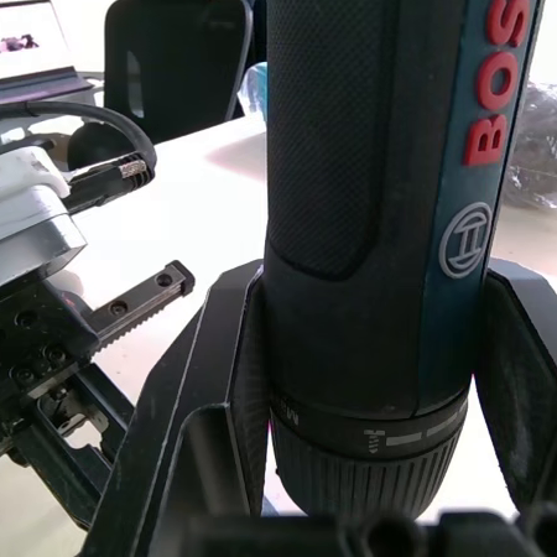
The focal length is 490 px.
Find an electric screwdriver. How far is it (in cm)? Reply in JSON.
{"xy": [397, 61], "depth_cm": 5.5}
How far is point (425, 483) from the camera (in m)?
0.086
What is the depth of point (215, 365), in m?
0.064
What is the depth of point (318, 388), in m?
0.076
